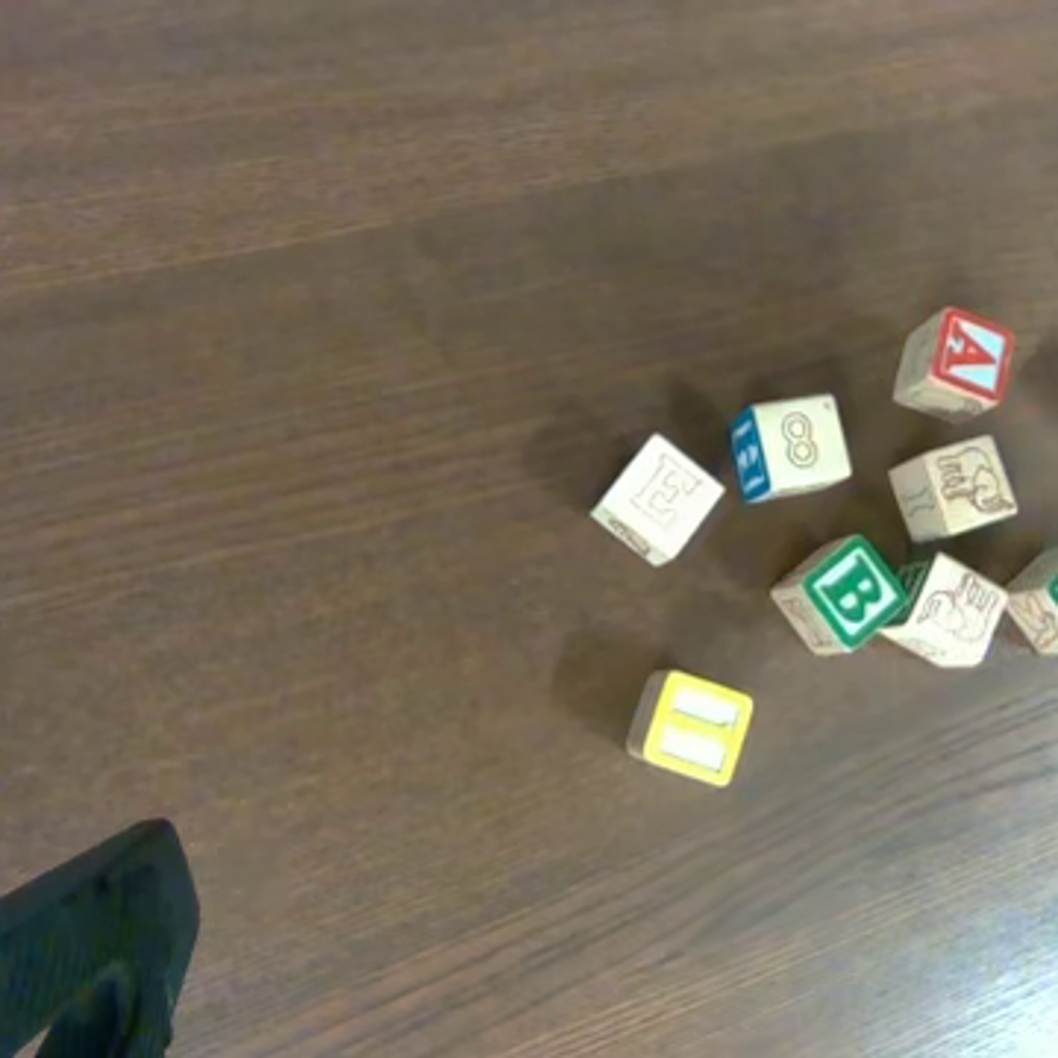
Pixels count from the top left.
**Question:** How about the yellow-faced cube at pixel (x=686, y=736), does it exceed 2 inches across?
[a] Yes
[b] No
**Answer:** [b]

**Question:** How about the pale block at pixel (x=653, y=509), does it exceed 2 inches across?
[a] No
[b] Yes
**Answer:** [a]

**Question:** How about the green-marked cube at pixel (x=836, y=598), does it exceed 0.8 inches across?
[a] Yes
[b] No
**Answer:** [a]

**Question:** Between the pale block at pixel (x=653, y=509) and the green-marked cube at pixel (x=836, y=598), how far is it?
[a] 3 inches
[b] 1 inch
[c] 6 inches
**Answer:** [a]

